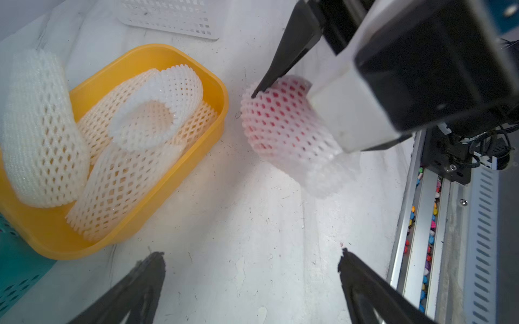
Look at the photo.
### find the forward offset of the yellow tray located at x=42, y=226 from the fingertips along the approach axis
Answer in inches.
I'd say 2.7 inches.

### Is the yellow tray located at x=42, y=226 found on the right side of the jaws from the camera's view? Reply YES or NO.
NO.

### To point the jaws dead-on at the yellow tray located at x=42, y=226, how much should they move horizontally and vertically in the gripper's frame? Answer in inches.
You'd move 8.2 inches left and 1.8 inches down.

